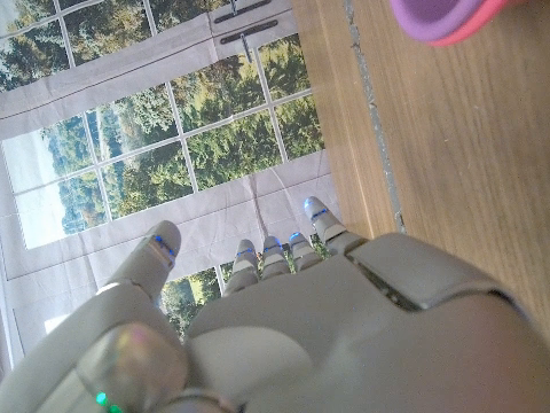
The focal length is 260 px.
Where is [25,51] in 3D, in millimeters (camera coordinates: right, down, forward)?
(-559, -319, 560)

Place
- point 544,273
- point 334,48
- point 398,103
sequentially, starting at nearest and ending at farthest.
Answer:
point 544,273, point 398,103, point 334,48

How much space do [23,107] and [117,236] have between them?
34.5cm

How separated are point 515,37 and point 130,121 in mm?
604

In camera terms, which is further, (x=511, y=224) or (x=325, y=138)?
(x=325, y=138)

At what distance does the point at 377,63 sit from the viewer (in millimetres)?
240

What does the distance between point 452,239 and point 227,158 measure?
0.429 m

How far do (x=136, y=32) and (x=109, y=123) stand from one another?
0.625 feet

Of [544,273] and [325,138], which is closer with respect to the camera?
[544,273]

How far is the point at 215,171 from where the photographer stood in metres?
0.535

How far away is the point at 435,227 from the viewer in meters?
0.209

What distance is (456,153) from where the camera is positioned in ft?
0.550

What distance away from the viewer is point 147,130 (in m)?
0.542

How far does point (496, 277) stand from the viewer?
0.158 meters

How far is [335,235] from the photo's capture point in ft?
0.462

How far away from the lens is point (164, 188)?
1.754 ft

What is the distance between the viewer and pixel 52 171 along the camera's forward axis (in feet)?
1.776

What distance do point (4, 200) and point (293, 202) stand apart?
63.2 cm

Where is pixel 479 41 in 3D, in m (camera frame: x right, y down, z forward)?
(0.102, -0.075, 0.134)

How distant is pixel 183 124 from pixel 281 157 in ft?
0.711

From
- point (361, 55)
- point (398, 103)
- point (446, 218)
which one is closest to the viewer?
point (446, 218)

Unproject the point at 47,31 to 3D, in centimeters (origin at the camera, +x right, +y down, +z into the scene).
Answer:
(-50.9, -35.8, 56.1)

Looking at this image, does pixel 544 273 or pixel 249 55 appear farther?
pixel 249 55
